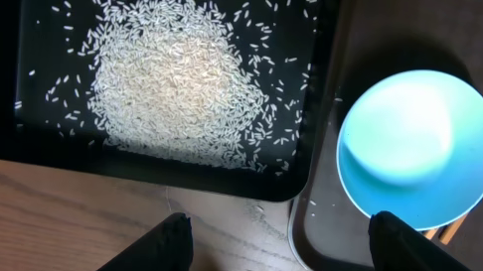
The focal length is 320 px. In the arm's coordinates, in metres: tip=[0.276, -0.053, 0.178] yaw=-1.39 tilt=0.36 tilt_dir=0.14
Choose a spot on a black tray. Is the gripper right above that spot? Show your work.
Black tray: at (0, 14)
Where the gripper would land: (273, 133)
Error right in the image ~ -0.217 m
Error up in the image ~ 0.097 m
Image right, in the arm's axes = (cos(yaw), sin(yaw)) = (cos(-1.39), sin(-1.39)) = (0.180, -0.984)
Image up, in the arm's axes = (-sin(yaw), cos(yaw)) = (0.984, 0.180)
Move = error right * image right + error up * image up = -0.217 * (0.180, -0.984) + 0.097 * (0.984, 0.180) = (0.056, 0.231) m
Target = tip + move = (0.276, -0.053) + (0.056, 0.231) = (0.332, 0.178) m
Distance to move = sqrt(0.056**2 + 0.231**2) = 0.238 m
Lined up (within 0.02 m)? 0.238 >= 0.02, so no
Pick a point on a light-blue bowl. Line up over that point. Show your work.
Light-blue bowl: at (419, 139)
Where the gripper would land: (273, 133)
Error right in the image ~ 0.127 m
Error up in the image ~ -0.004 m
Image right, in the arm's axes = (cos(yaw), sin(yaw)) = (cos(-1.39), sin(-1.39)) = (0.180, -0.984)
Image up, in the arm's axes = (-sin(yaw), cos(yaw)) = (0.984, 0.180)
Move = error right * image right + error up * image up = 0.127 * (0.180, -0.984) + (-0.004) * (0.984, 0.180) = (0.019, -0.126) m
Target = tip + move = (0.276, -0.053) + (0.019, -0.126) = (0.295, -0.179) m
Distance to move = sqrt(0.019**2 + (-0.126)**2) = 0.127 m
Already lined up (within 0.02 m)? 0.127 >= 0.02, so no
